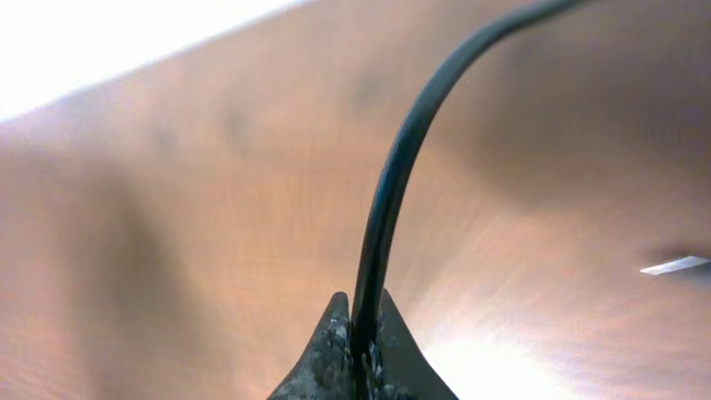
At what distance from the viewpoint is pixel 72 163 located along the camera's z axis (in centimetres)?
30.9

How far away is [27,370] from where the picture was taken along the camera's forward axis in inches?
12.51

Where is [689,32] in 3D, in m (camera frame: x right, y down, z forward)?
(0.136, -0.067, 0.145)

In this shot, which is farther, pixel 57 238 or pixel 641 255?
pixel 57 238

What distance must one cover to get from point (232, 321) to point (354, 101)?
15.6 cm

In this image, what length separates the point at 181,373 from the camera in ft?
0.801

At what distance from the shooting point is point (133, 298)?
0.878 ft

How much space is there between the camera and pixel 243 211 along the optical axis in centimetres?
23.0

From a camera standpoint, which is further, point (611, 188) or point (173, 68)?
point (173, 68)

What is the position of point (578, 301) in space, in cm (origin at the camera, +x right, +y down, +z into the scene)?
(9.8, 4.5, 15.4)

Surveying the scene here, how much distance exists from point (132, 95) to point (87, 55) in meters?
0.076

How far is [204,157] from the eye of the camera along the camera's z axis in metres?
0.247

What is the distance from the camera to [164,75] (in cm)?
26.8

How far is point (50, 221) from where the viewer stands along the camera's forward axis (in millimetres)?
318

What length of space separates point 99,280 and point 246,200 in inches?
6.24

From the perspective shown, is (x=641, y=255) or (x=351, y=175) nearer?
(x=641, y=255)

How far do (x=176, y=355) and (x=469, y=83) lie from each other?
9.98 inches

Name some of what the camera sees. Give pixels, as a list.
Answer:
- black cable (388,211)
